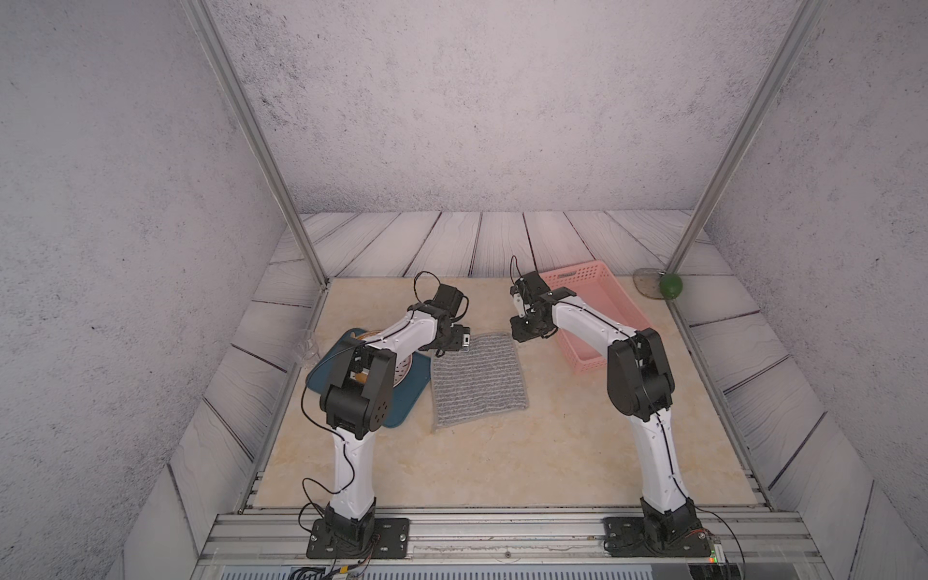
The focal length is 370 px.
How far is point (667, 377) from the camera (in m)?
0.606
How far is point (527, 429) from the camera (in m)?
0.910
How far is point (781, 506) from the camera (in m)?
0.819
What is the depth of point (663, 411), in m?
0.609
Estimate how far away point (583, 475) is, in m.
0.832
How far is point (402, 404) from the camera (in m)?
0.940
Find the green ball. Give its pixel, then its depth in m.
(671, 285), 1.164 m
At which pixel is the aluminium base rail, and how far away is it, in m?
(764, 540), 0.751 m
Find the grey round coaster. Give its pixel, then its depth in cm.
(648, 281), 122.9 cm
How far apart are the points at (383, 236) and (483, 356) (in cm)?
49.0
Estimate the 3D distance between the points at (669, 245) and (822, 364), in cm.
55.5
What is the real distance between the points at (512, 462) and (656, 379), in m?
0.403
